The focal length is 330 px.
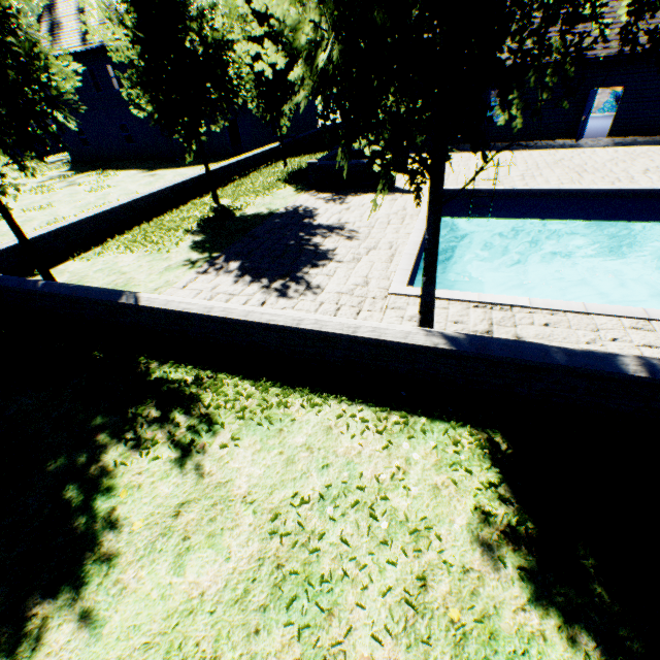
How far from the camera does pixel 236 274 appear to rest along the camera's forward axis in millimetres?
7945

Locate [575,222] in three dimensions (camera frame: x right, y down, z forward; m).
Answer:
(8.54, -3.74, 11.45)

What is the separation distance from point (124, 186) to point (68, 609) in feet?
67.7

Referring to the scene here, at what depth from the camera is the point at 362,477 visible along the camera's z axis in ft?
11.8

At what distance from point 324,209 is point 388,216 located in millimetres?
2392

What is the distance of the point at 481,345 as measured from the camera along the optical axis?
12.9 ft

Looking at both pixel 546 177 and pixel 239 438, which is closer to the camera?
pixel 239 438

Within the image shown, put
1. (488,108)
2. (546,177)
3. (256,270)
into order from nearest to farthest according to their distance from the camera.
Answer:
(488,108)
(256,270)
(546,177)

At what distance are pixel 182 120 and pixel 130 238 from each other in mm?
4841

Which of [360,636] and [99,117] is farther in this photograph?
[99,117]

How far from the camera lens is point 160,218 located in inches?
486

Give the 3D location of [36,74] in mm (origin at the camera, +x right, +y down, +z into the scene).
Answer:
(-6001, -5221, 6750)

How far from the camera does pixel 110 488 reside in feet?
12.3

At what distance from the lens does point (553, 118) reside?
17.5m

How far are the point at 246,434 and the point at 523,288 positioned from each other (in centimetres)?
1017

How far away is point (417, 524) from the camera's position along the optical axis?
3.18 metres

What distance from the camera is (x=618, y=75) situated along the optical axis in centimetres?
1582

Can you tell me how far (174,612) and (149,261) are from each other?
8488mm

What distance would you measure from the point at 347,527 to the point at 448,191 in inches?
479

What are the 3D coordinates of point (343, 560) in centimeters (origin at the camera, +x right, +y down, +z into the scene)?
(13, 209, 299)

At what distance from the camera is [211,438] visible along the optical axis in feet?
13.7

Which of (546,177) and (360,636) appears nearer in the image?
(360,636)

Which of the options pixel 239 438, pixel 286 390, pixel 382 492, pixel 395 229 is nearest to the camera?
pixel 382 492
